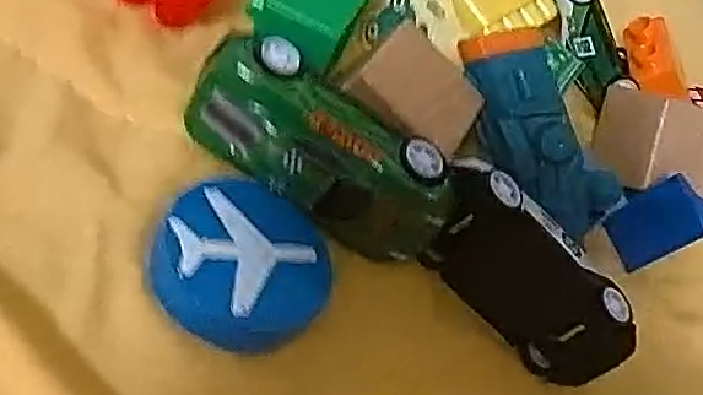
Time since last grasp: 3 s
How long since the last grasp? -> It has been 3 seconds since the last grasp.
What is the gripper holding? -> Nothing that can be seen
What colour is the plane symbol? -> White
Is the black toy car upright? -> No, it is tipped over with its black underside showing.
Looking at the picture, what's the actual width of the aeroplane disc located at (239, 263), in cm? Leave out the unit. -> 4
